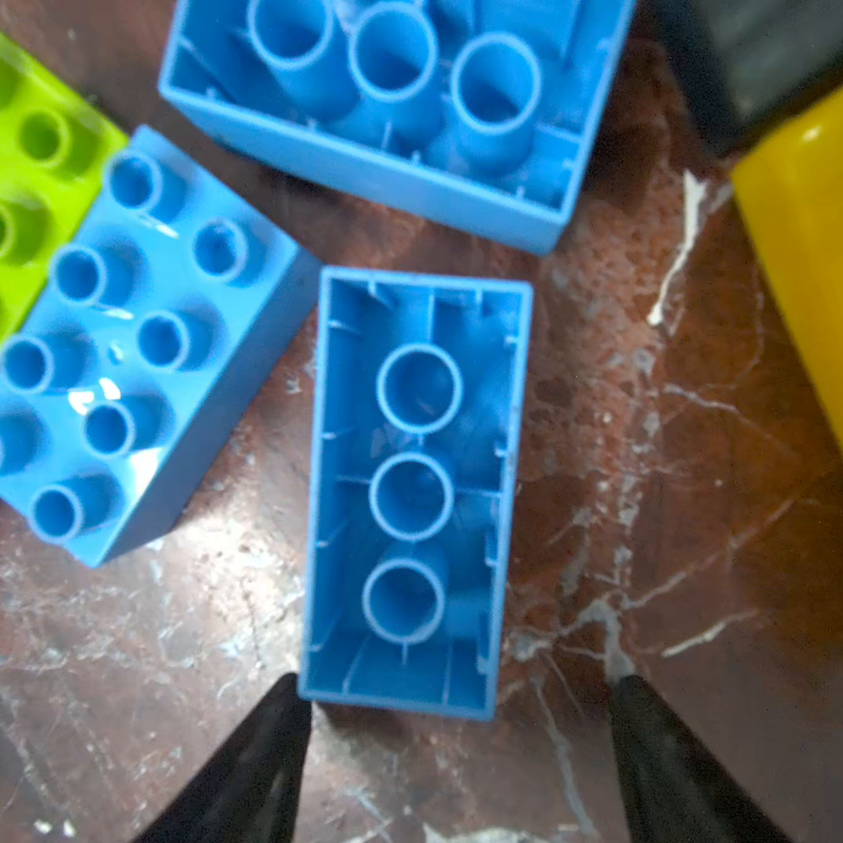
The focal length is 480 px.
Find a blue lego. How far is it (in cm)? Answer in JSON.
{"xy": [179, 296], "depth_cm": 7.8}
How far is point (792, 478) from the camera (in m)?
0.093
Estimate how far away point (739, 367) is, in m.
0.092
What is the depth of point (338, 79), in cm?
7.7
